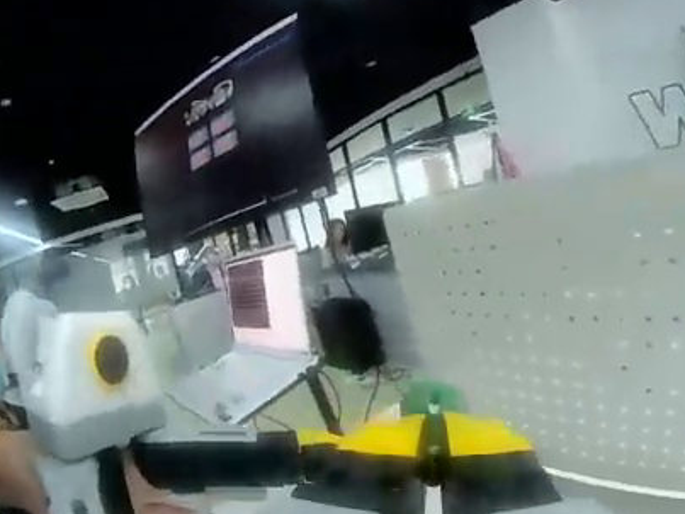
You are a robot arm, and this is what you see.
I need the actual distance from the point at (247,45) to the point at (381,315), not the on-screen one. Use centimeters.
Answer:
228.2 cm
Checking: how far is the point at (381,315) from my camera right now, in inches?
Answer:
105.0 in
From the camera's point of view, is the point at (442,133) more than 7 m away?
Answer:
no
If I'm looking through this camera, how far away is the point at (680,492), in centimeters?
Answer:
18.8 cm
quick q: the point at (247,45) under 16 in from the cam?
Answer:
no
